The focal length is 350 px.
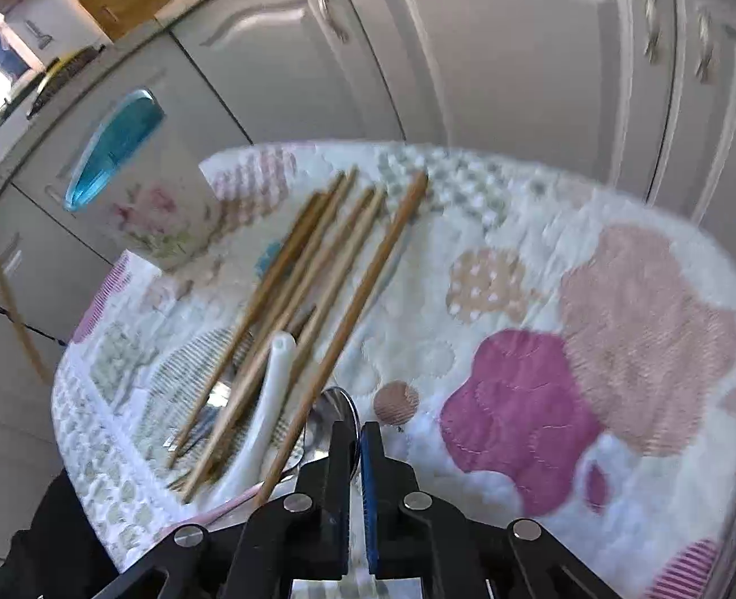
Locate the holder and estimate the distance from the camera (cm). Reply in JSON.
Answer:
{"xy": [114, 149], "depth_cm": 26.1}

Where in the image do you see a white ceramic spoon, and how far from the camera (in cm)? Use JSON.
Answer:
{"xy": [270, 396], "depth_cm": 17.5}

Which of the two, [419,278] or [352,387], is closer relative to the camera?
[352,387]

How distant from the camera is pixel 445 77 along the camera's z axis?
454mm

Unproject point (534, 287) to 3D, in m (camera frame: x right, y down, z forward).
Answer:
(0.088, -0.008, 0.170)

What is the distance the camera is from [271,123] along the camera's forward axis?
2.451 ft

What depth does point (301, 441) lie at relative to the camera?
16.1 centimetres

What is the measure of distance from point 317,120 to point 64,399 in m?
0.68

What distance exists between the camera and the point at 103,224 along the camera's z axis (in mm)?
223

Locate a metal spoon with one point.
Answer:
[338, 413]

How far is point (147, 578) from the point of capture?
0.04 m

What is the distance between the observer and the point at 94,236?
0.56 m

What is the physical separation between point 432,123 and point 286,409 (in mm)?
552

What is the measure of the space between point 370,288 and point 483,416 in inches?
3.68

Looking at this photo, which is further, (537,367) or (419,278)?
(419,278)

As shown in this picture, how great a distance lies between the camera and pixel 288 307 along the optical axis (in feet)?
0.69

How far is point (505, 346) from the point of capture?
6.27 inches

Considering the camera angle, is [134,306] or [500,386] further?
[134,306]

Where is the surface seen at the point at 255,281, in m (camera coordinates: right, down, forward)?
(-0.080, -0.014, 0.240)

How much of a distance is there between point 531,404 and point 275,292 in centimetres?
16.6
